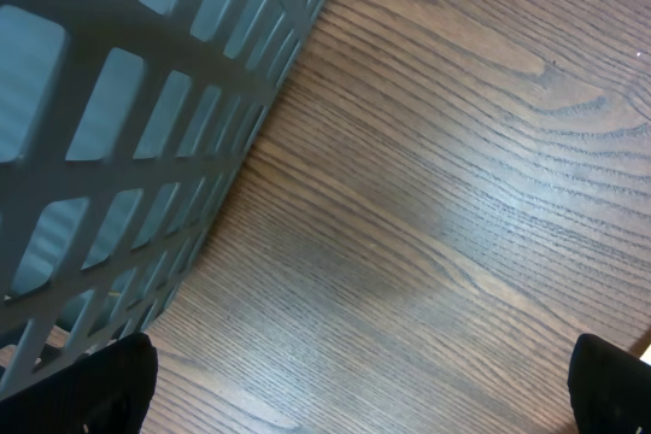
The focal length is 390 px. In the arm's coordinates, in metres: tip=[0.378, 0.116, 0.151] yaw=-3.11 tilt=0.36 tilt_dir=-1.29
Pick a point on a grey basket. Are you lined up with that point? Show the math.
Grey basket: pixel (83, 169)
Going straight down, the gripper lands at: (379, 244)
Offset right in the image ≈ -0.063 m
Offset up in the image ≈ 0.045 m
Image right, in the arm's axes = (cos(yaw), sin(yaw)) = (cos(-3.11), sin(-3.11)) = (-1.000, -0.032)
Image up, in the arm's axes = (-sin(yaw), cos(yaw)) = (0.032, -1.000)
Move = offset right · image right + offset up · image up = -0.063 · (-1.000, -0.032) + 0.045 · (0.032, -1.000) = (0.064, -0.043) m
Target = tip + move = (0.378, 0.116) + (0.064, -0.043) = (0.442, 0.073) m
Distance to move = √(0.064² + (-0.043)²) = 0.077 m
Lined up (within 0.02 m)? 0.077 ≥ 0.02, so no
